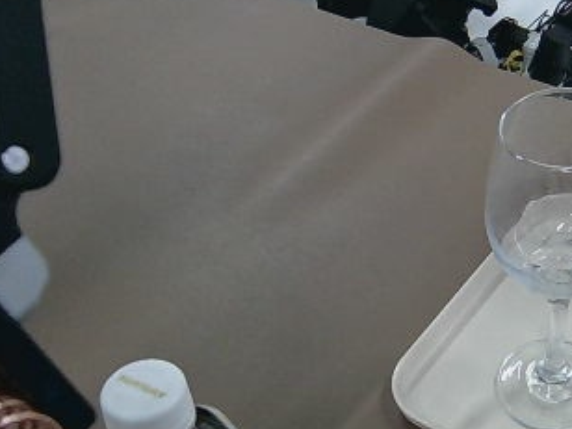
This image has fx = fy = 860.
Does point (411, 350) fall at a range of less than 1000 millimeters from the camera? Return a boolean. True
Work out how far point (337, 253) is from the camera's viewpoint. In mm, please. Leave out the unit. 641
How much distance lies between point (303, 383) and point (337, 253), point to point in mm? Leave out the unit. 120
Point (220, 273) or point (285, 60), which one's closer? point (220, 273)
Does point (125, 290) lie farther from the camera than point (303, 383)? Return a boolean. True
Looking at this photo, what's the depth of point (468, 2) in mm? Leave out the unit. 913
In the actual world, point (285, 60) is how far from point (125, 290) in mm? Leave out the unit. 317
